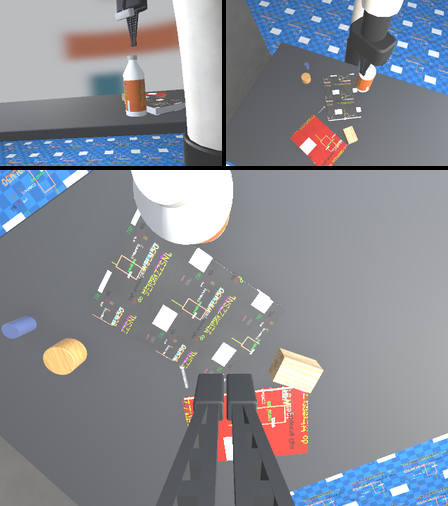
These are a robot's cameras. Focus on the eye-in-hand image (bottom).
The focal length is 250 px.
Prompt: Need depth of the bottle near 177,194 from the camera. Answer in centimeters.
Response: roughly 11.5cm

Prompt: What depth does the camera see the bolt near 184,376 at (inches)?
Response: roughly 14.1in

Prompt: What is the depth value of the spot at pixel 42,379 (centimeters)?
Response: roughly 36.5cm

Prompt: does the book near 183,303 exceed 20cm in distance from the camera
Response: yes

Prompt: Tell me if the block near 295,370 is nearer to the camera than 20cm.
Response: no

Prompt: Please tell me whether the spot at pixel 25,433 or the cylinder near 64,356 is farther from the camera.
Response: the spot at pixel 25,433

